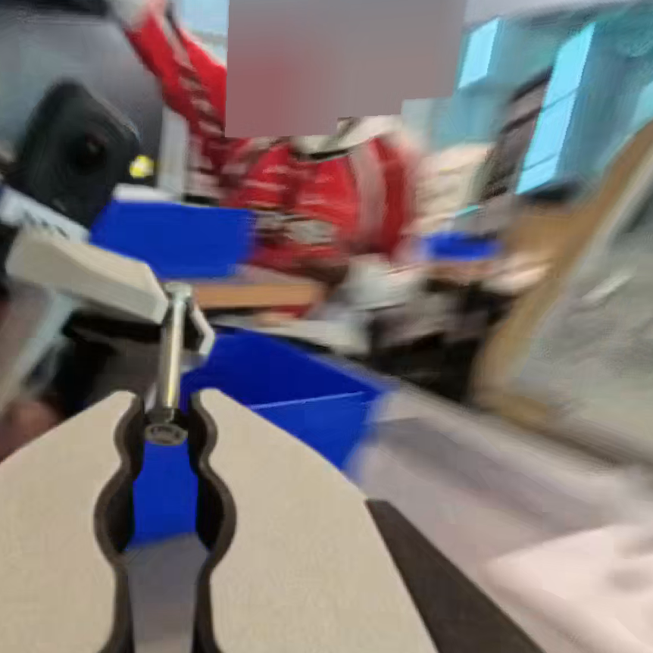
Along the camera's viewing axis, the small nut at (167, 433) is 130 mm out.
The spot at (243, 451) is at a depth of 103 mm.
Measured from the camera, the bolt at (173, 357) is 145 mm away.
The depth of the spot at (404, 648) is 71 mm.
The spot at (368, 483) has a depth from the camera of 568 mm.
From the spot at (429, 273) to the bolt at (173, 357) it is 2581 mm.
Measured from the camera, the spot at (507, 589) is 442 mm away.
